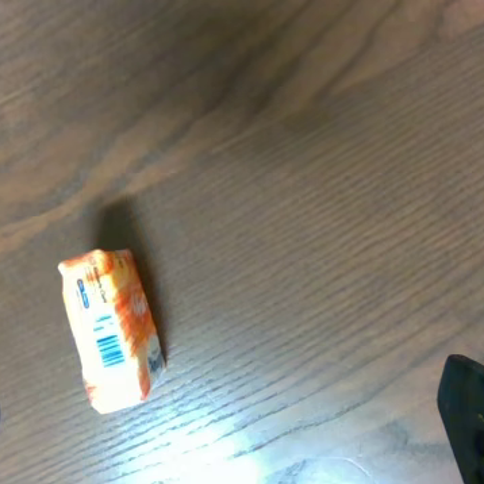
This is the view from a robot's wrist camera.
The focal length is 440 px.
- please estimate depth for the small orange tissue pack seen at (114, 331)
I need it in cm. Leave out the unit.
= 20.5
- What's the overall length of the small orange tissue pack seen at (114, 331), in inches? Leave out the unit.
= 2.9
